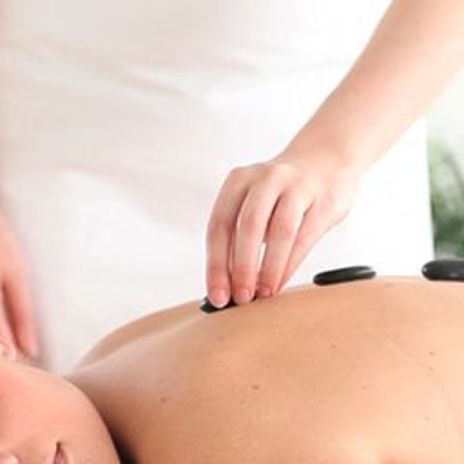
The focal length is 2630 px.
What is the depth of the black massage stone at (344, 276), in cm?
158.3
